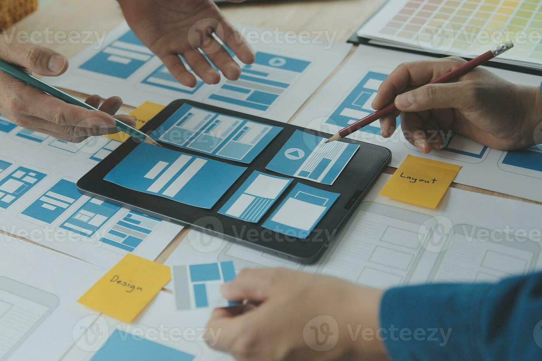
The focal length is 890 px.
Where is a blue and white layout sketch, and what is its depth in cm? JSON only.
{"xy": [175, 175], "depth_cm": 69.3}
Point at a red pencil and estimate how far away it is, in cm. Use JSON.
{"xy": [434, 82], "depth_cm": 70.4}
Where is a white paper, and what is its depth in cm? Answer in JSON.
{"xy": [169, 91], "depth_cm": 82.6}
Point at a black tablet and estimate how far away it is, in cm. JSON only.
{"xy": [241, 178], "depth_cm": 68.2}
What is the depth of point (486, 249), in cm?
61.6
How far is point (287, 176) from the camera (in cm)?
68.0
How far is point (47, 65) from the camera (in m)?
0.68
